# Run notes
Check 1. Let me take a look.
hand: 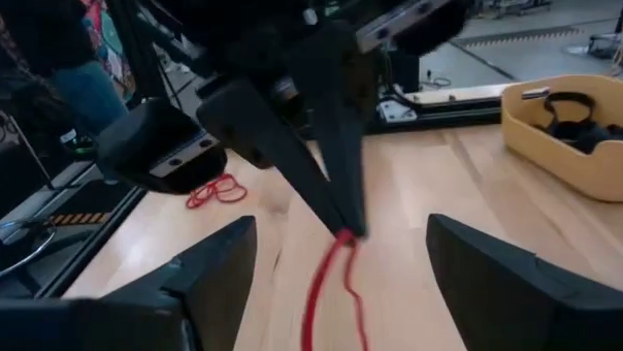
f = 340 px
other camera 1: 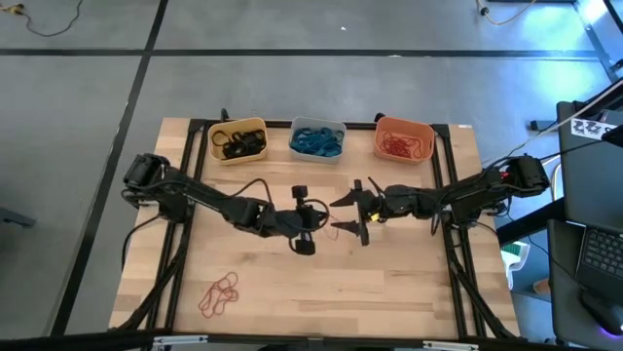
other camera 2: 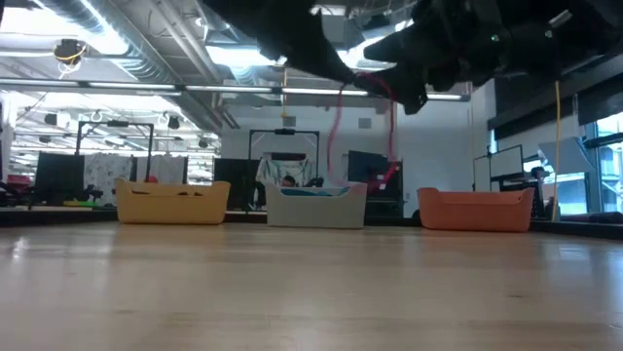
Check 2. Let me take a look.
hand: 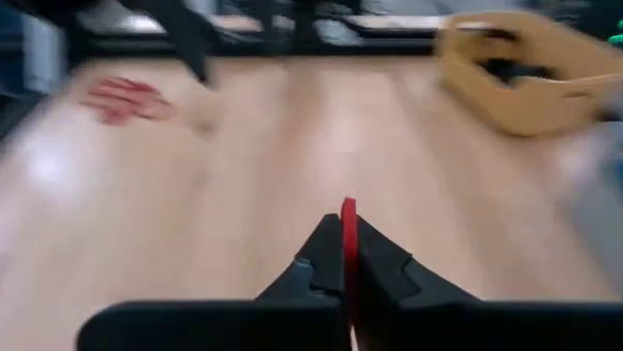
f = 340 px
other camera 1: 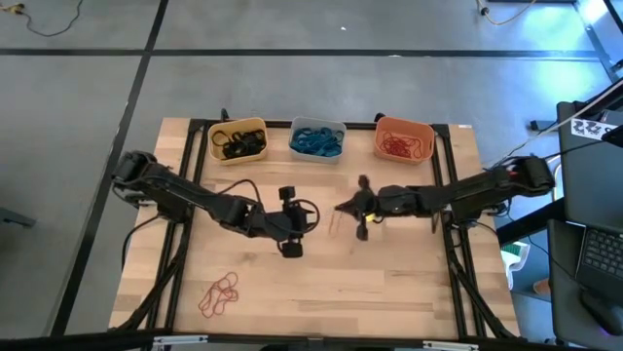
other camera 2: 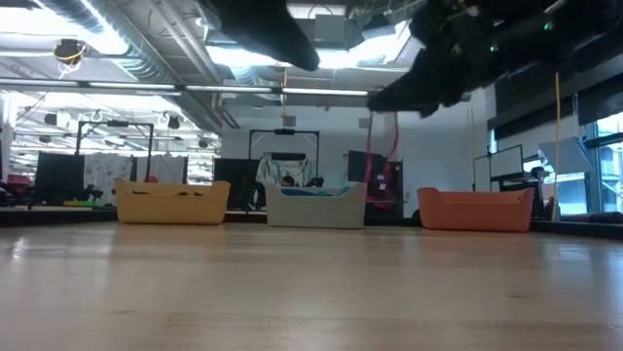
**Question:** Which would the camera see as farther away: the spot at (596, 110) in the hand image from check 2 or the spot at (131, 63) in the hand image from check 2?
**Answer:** the spot at (131, 63) in the hand image from check 2

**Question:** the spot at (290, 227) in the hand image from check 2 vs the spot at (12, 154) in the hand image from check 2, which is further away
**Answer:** the spot at (12, 154) in the hand image from check 2

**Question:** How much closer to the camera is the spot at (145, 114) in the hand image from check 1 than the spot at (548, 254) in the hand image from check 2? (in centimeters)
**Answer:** 12.9 cm

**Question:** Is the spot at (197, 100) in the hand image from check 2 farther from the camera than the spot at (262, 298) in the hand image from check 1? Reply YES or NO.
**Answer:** YES

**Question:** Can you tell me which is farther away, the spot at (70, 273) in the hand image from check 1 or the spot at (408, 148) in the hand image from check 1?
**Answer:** the spot at (408, 148) in the hand image from check 1

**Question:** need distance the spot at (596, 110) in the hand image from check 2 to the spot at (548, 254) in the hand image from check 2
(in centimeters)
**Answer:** around 21.6 cm

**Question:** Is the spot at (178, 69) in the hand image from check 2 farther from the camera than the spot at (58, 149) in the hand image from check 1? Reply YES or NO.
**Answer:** NO

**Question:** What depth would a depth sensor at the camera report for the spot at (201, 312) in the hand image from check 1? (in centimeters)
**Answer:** around 6.6 cm

